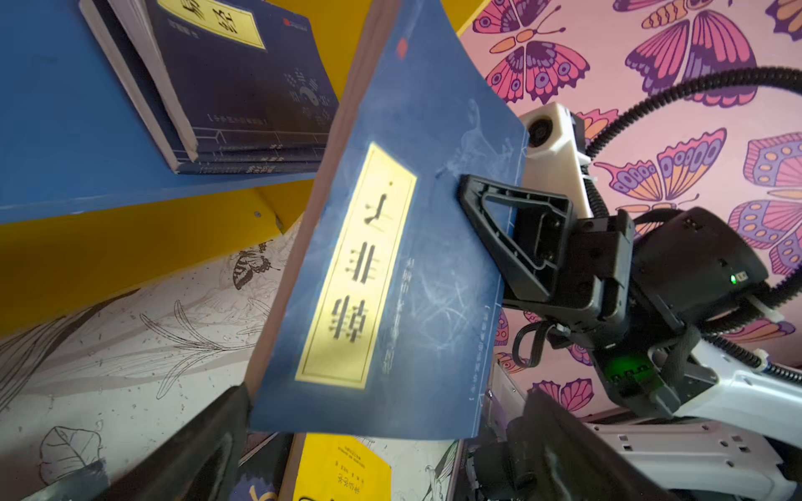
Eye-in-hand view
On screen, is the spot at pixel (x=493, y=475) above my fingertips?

No.

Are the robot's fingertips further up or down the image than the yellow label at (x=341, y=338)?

In the image, the robot's fingertips appear further down.

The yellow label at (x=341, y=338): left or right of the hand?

For the yellow label at (x=341, y=338), it's left.

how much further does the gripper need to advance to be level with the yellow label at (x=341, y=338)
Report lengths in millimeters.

19 millimeters ahead.

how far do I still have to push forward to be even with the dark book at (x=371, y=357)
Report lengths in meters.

Around 0.022 meters to go.

